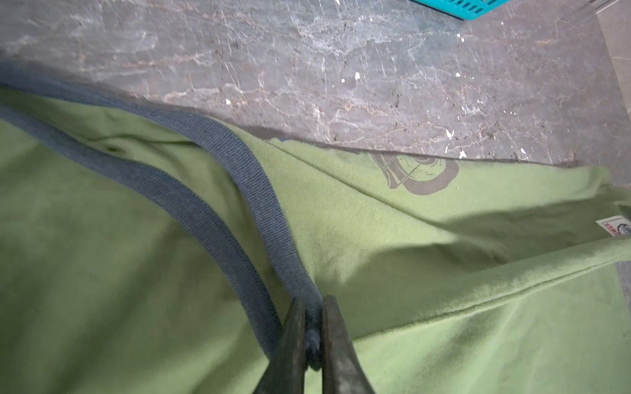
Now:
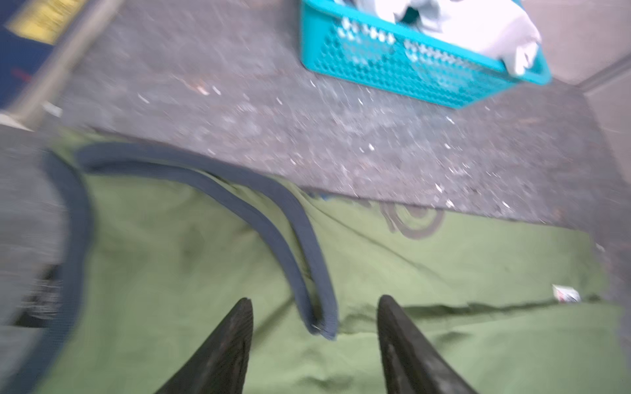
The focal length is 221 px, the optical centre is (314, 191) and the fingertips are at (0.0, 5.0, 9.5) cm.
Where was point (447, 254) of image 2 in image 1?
[465, 208]
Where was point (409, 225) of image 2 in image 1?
[415, 176]
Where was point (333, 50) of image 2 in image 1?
out of view
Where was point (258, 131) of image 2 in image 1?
[151, 44]
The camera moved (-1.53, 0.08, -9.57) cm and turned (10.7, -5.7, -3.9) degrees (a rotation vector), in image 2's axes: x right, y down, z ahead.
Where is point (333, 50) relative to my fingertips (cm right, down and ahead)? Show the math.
Match in image 1: out of view, so can't triangulate
Depth by eye ≈ 26.4 cm
Right of the camera ≈ 2.2 cm
Down from the camera ≈ -15.7 cm
From the fingertips = (right, down, depth) - fingertips = (2.2, -15.7, 26.4) - (0.0, 5.0, 9.5) = (2.2, -20.7, 16.9) cm
Would the fingertips close on that exact spot? no
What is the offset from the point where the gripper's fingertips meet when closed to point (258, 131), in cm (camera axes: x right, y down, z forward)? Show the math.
Match in image 1: (151, 44)
Lens distortion: small
With the camera's turn undone = (151, 44) rotated by (-10.7, 5.7, 3.9) degrees = (203, 96)
Parallax in x = 203 - 258 = -55 px
Pixels from centre = 203 - 314 = -111 px
Depth = (focal length · move right - pixels from centre · move ahead) / parallax = (221 · (-1.53) - (-111) · (-9.57)) / (-55) = (-338.13 - 1062.27) / (-55) = -1400.4 / (-55) = 25.5 cm
Right of the camera ≈ -6.5 cm
Down from the camera ≈ -6.4 cm
From the fingertips = (right, down, depth) - fingertips = (-6.5, -6.4, 25.5) - (0.0, 5.0, 9.5) = (-6.5, -11.4, 16.0) cm
Would the fingertips close on that exact spot? no
